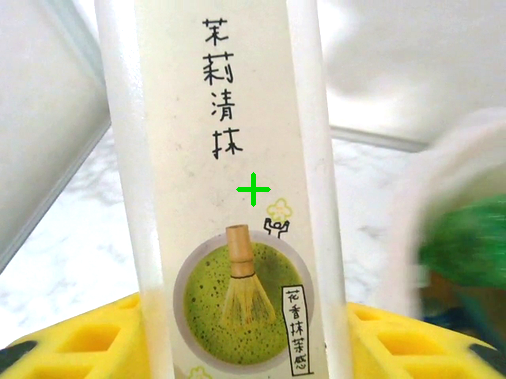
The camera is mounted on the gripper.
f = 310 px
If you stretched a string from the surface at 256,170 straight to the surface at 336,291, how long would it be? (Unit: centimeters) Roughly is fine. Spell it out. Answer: four centimetres
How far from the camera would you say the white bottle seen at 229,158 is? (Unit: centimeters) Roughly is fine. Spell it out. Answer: seven centimetres
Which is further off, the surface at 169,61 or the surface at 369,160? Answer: the surface at 369,160
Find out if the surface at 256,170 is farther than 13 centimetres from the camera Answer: nope
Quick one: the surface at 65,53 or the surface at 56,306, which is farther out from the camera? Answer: the surface at 65,53
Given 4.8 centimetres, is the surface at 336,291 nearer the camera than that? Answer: nope
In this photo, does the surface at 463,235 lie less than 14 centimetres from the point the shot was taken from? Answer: nope
